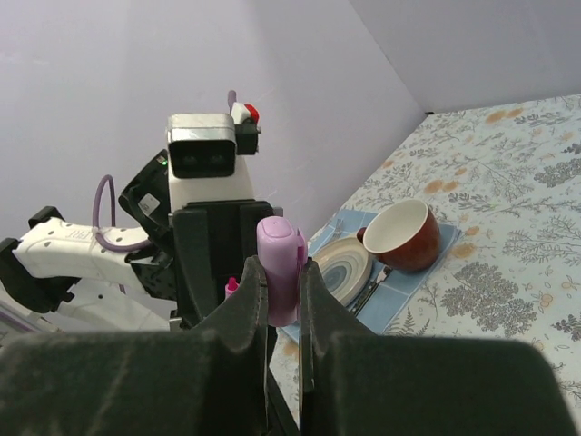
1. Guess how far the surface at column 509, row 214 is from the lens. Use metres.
0.511 m
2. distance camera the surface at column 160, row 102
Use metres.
0.760 m
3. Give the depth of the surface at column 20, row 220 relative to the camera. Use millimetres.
712 mm
